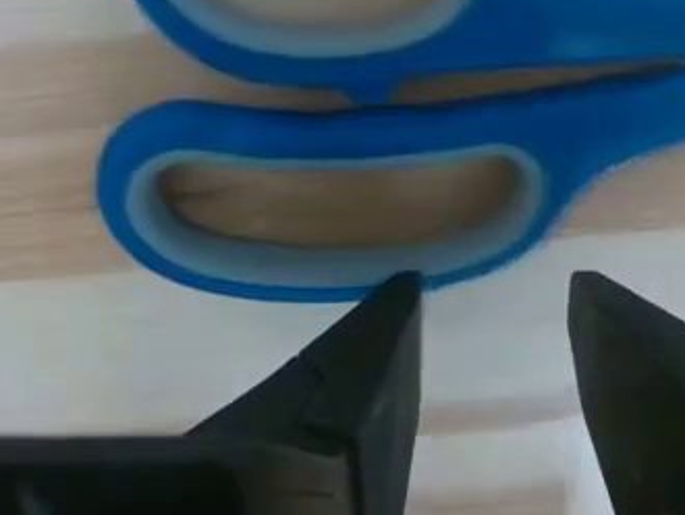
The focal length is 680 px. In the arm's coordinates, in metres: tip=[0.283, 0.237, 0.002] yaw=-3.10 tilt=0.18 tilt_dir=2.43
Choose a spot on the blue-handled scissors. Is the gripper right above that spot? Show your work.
Blue-handled scissors: at (461, 125)
Going straight down, the gripper lands at: (489, 272)
Gap right in the picture: about -0.006 m
Gap up in the picture: about 0.027 m
Picture right, in the arm's axes = (cos(yaw), sin(yaw)) = (cos(-3.10), sin(-3.10)) = (-0.999, -0.042)
Picture up, in the arm's axes = (-sin(yaw), cos(yaw)) = (0.042, -0.999)
Move = gap right * picture right + gap up * picture up = -0.006 * (-0.999, -0.042) + 0.027 * (0.042, -0.999) = (0.007, -0.027) m
Goal = tip + move = (0.283, 0.237) + (0.007, -0.027) = (0.290, 0.210) m
Distance to move = sqrt(0.007^2 + (-0.027)^2) = 0.028 m
Lined up (within 0.02 m)? 0.028 >= 0.02, so no
